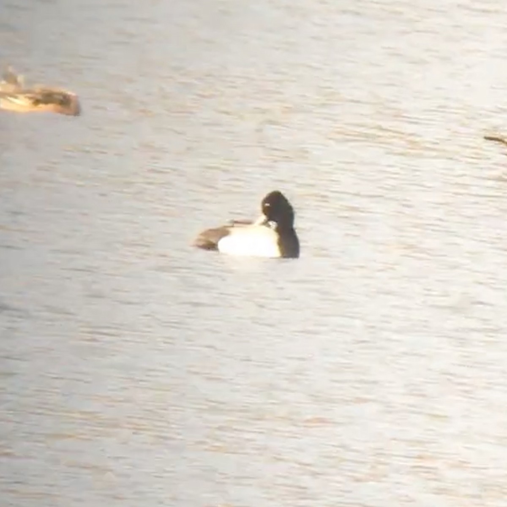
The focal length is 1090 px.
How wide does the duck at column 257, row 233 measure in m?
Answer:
Approx. 0.18 meters
